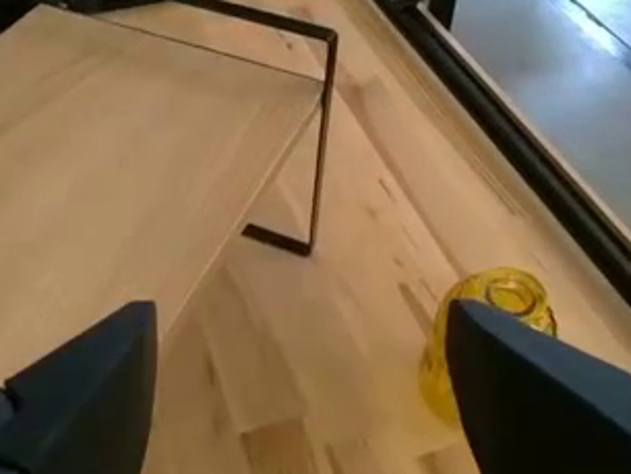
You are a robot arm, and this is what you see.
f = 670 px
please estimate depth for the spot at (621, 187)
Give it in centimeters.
178.0
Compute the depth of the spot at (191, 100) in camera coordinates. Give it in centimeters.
35.6
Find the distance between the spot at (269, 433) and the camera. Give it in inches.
15.5
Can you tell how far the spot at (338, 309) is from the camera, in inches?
17.9
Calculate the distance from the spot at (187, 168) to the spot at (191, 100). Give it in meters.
0.053
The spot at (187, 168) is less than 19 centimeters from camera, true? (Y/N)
N
